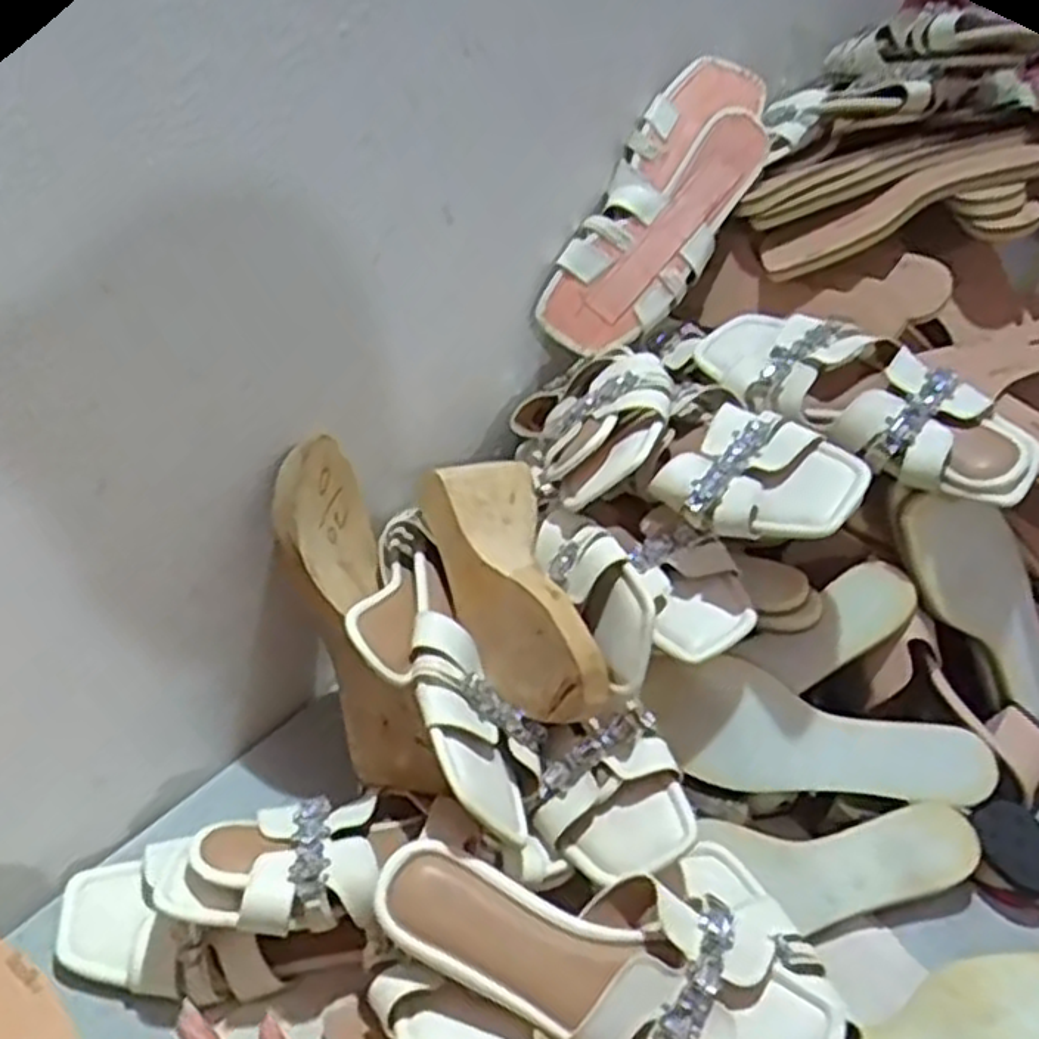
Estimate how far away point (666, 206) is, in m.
0.741
